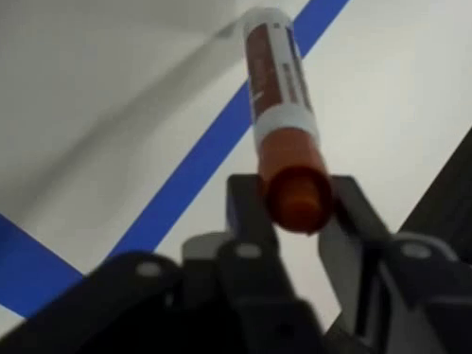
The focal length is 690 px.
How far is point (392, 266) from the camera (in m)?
0.124
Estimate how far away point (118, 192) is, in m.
0.248
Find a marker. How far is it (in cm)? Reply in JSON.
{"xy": [278, 78], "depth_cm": 20.2}
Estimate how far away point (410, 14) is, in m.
0.341
